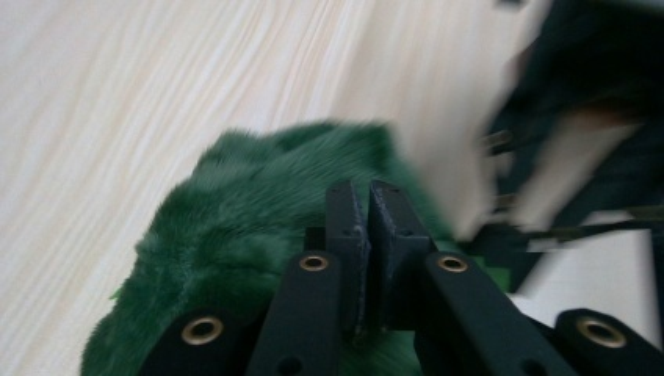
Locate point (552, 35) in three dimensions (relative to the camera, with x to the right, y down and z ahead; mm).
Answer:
(73, -51, 112)

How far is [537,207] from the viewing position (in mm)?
193

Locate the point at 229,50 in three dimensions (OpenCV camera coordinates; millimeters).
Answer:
(-74, -99, 245)

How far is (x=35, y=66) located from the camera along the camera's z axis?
23.8cm

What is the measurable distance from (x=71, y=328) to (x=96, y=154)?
101mm

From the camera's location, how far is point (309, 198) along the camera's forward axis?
0.527 feet

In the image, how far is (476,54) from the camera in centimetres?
24.3

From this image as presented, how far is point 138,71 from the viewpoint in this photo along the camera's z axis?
0.237m

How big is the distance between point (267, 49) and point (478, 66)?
0.151m

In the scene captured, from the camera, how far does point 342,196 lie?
0.344ft

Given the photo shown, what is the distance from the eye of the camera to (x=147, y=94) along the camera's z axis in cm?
22.8

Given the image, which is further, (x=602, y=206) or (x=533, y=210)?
(x=533, y=210)

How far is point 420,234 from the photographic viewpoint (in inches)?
3.14

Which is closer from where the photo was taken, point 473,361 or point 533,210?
point 473,361

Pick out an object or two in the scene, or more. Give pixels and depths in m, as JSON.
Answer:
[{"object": "fur", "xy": [251, 212], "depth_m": 0.151}]

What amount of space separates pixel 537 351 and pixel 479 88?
215 mm

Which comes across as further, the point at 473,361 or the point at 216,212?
the point at 216,212

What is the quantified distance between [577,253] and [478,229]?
0.095m
